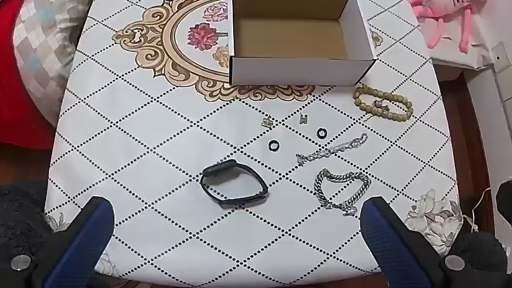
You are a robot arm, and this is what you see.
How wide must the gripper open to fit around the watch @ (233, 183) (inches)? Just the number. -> 2.7
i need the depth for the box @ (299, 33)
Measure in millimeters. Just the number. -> 428
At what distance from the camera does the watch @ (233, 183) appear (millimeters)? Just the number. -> 349
